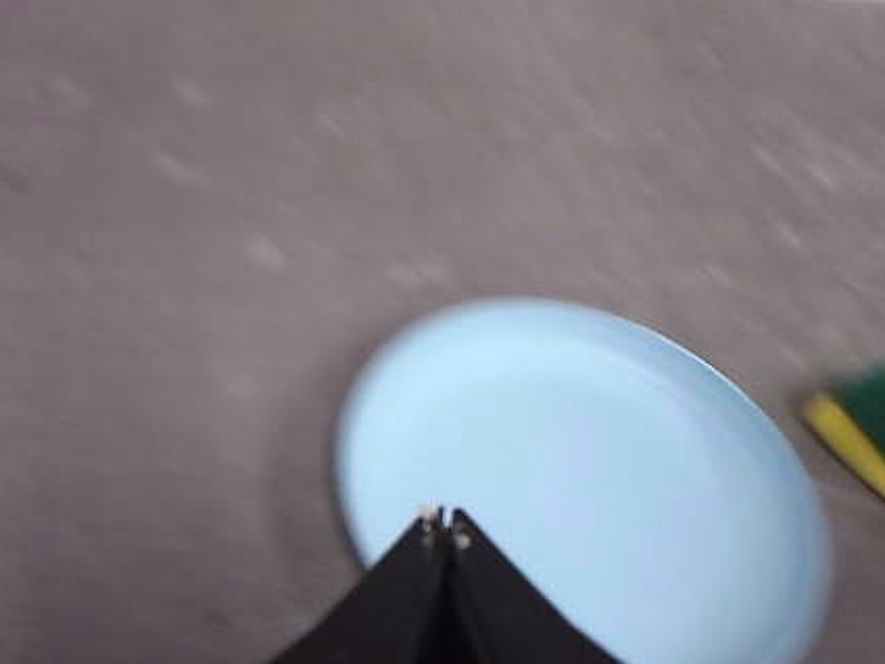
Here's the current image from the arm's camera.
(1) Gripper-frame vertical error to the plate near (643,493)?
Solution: down by 13 centimetres
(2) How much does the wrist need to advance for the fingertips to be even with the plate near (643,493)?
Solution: around 25 centimetres
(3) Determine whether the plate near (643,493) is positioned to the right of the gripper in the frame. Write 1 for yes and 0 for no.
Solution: 1
